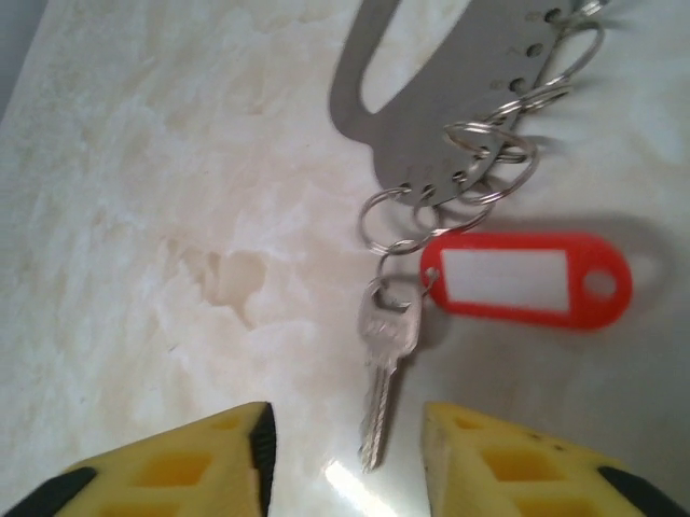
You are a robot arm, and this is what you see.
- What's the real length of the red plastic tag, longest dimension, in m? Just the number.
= 0.047
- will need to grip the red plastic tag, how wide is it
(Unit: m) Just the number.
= 0.020
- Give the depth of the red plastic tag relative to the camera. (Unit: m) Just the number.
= 0.102
